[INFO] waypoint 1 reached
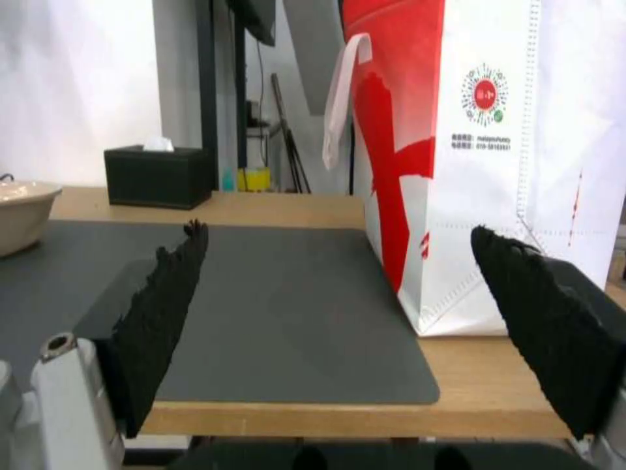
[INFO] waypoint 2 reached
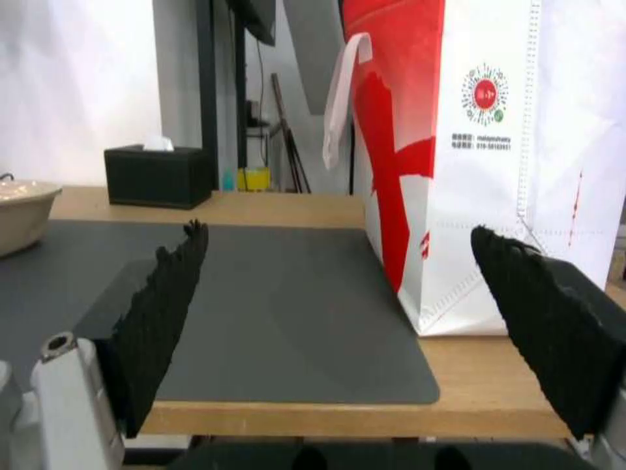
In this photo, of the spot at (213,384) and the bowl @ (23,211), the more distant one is the bowl @ (23,211).
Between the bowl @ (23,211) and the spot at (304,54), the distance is 175 cm.
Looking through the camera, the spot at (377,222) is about 41 cm away.
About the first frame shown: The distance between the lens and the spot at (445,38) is 31 cm.
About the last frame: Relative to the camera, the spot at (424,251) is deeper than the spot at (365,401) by 5 cm.
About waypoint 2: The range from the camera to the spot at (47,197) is 49 cm.
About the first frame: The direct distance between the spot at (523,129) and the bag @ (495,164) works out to 4 cm.
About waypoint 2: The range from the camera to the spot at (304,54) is 197 cm.
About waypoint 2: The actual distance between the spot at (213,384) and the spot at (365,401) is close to 14 cm.
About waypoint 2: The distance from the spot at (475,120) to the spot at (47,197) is 60 cm.
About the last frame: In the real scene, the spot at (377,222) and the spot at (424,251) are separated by 9 cm, point to point.
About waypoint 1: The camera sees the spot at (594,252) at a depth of 33 cm.
